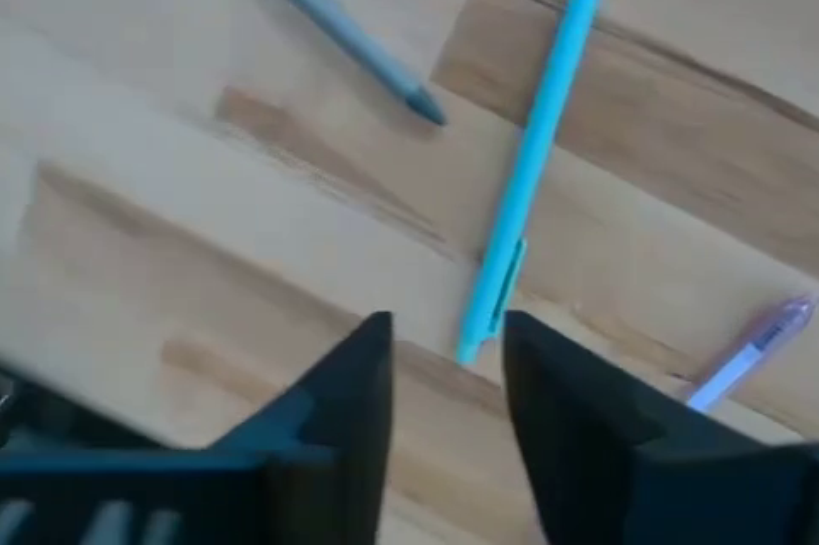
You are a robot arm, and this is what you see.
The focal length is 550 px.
how much further forward from the gripper tips to the grey stick at (x=337, y=28)
Roughly 0.098m.
Estimate the sideways and vertical offset of the grey stick at (x=337, y=28) from the gripper's line of sight.
Left by 0.032m / up by 0.057m.
State the distance between the gripper fingertips and the light blue pen at (x=532, y=150).
Roughly 0.095m.
For the fingers to point straight at the purple pen at (x=750, y=351), how much horizontal and vertical travel is needed?
Right by 0.113m / down by 0.050m.
